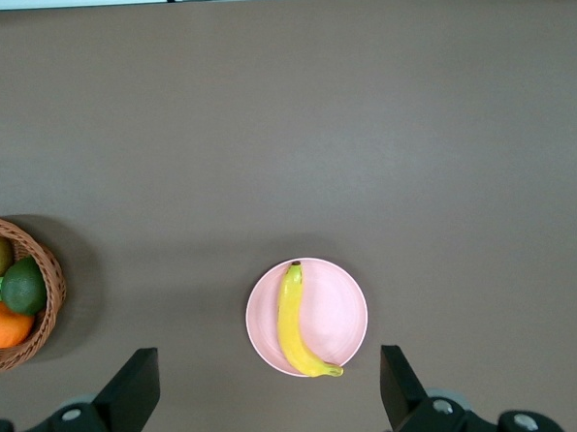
Point to the plate, then give the depth in mm.
<339, 306>, 621 mm

Find the depth of the point at <544, 88>. Use mm. Leave out the unit.
605

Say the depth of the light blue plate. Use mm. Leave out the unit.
not in view

What's the z-distance of the point at <72, 271> from the camera? Use mm. Leave out the unit.
634

Locate the banana with one point.
<294, 322>

